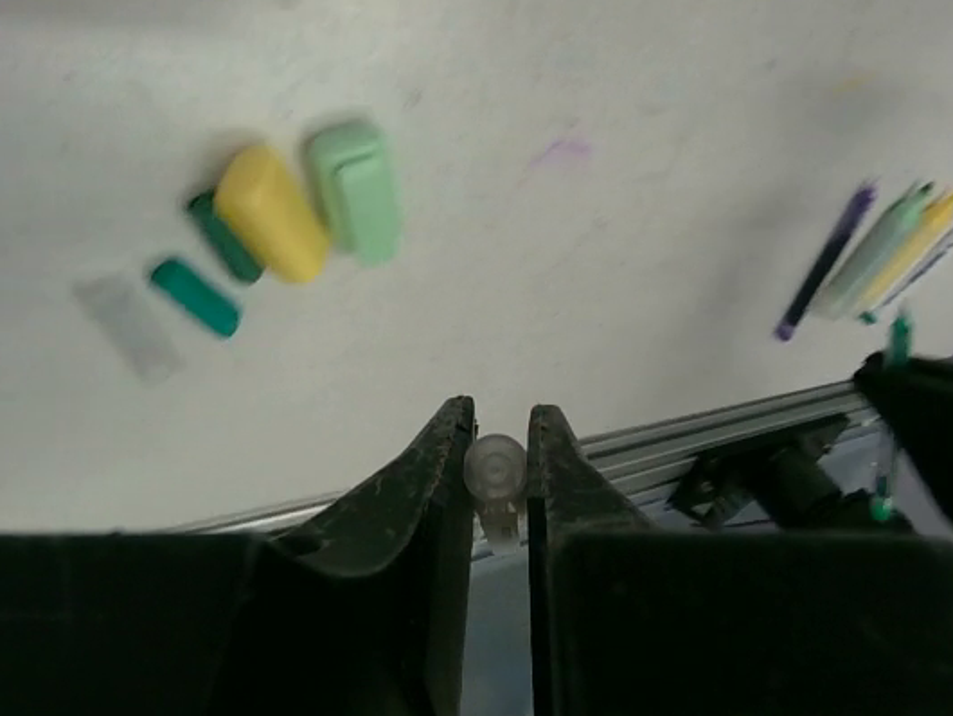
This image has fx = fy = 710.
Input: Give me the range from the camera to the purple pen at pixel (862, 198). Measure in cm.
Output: 40.5
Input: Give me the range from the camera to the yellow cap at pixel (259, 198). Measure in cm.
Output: 19.8
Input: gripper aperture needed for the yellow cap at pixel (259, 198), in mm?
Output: 23
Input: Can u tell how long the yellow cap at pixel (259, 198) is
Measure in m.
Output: 0.041
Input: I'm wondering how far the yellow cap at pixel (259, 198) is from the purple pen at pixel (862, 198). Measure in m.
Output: 0.341
